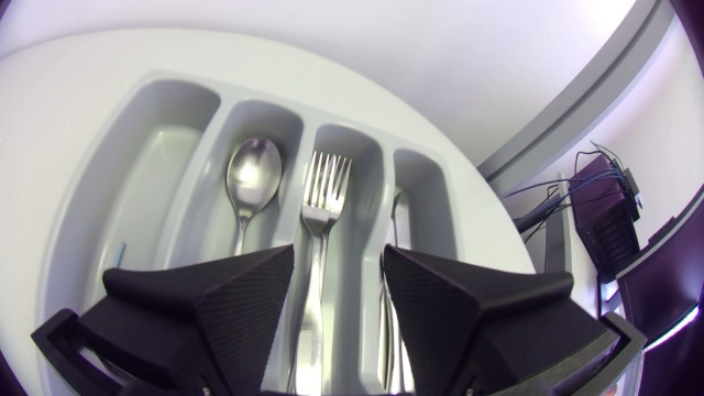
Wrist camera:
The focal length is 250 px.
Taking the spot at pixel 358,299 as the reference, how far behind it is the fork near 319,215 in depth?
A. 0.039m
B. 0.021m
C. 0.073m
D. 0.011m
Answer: A
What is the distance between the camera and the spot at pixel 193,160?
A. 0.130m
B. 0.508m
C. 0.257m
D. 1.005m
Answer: A
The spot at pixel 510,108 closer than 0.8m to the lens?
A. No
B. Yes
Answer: B
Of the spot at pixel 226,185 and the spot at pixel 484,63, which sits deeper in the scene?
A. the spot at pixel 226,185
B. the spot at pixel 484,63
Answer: B
